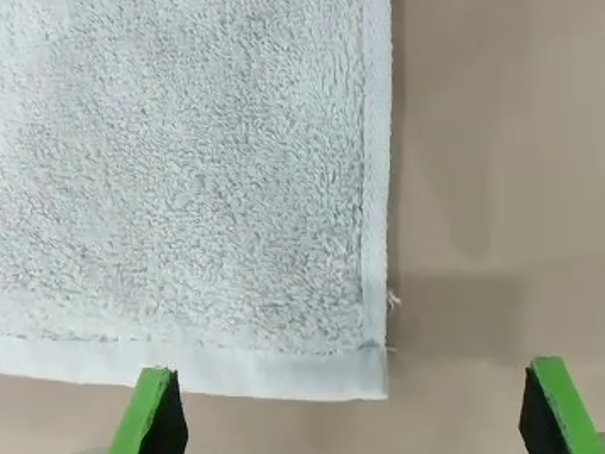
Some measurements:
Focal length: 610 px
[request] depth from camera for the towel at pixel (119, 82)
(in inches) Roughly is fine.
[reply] 6 inches
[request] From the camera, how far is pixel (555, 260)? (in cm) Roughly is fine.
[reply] 16 centimeters
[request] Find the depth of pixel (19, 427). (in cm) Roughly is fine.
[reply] 21 centimeters
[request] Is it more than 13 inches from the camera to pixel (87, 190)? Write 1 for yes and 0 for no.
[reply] 0
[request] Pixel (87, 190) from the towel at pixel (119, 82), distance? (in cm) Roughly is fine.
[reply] 3 centimeters
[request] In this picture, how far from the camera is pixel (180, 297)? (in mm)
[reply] 181 millimeters
